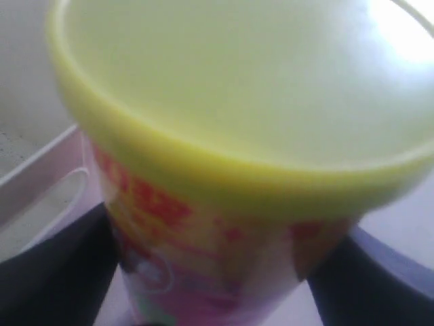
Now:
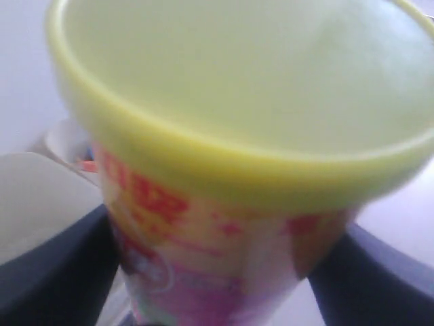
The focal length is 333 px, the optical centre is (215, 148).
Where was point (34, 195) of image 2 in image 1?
out of view
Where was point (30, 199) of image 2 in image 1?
out of view
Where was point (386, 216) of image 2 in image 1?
out of view
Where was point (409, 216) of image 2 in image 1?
out of view
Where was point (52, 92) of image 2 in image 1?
out of view
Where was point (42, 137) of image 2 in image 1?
out of view
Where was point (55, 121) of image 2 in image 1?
out of view
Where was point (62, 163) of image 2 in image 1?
out of view
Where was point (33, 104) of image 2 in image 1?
out of view
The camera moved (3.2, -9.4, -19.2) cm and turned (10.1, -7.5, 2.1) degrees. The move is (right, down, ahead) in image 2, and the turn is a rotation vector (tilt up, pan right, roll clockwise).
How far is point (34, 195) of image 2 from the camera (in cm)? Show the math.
Same point in image 1: out of view, so can't triangulate
Estimated depth ≈ 41.3 cm
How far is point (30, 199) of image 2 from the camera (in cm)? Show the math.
Same point in image 1: out of view, so can't triangulate
Estimated depth ≈ 41.6 cm
